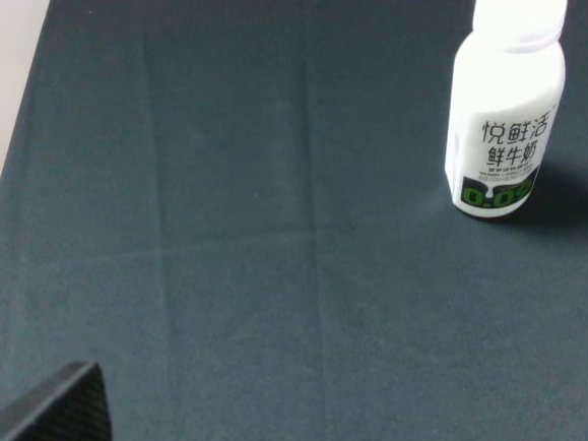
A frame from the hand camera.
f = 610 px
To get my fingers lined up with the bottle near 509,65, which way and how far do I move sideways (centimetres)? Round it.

right by 8

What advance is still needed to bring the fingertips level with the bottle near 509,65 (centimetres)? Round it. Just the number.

20

